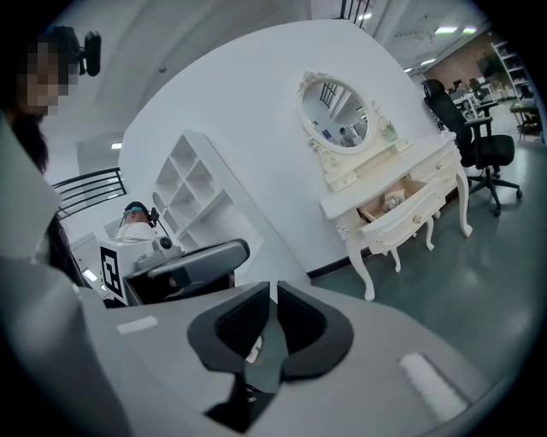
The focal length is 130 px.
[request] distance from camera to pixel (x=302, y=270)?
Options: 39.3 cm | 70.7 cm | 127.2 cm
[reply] 127.2 cm
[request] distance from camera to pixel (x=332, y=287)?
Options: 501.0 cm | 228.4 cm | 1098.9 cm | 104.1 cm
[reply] 104.1 cm
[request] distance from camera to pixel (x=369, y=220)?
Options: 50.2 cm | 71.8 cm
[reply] 50.2 cm
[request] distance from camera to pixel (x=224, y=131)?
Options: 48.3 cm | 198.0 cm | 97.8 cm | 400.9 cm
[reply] 97.8 cm
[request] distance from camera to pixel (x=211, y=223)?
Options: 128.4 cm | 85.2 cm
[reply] 128.4 cm
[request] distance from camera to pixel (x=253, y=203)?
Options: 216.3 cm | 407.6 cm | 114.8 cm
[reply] 114.8 cm
